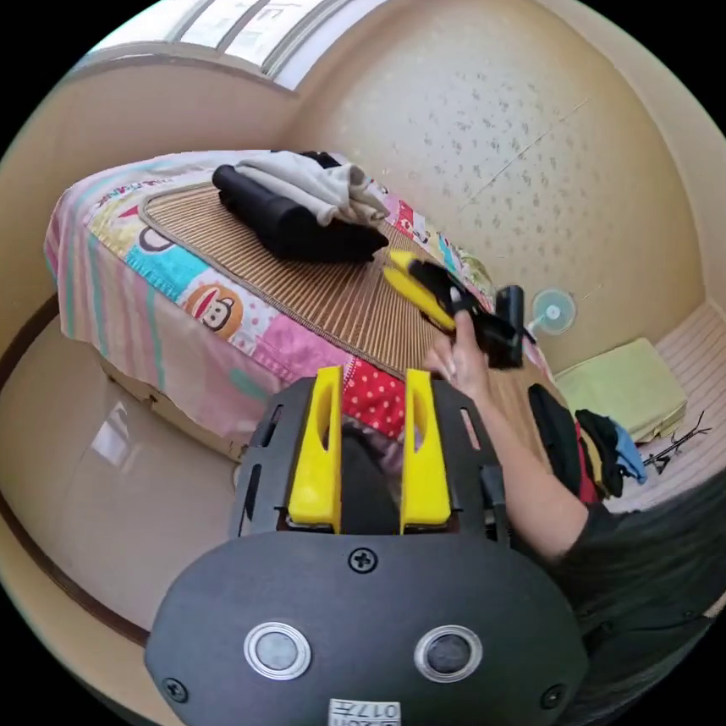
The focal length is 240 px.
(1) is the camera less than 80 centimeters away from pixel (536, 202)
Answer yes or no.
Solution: no
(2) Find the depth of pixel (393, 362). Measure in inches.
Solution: around 15.4 inches
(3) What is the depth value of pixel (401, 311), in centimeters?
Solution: around 51.0 centimeters
